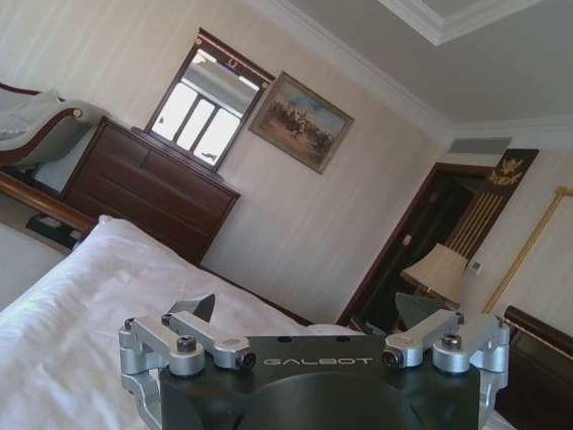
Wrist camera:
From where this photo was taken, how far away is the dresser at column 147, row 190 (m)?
2.95

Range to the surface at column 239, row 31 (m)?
3.30

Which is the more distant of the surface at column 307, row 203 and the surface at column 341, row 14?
surface at column 307, row 203

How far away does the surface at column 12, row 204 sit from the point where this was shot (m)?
2.87

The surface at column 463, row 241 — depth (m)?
2.94

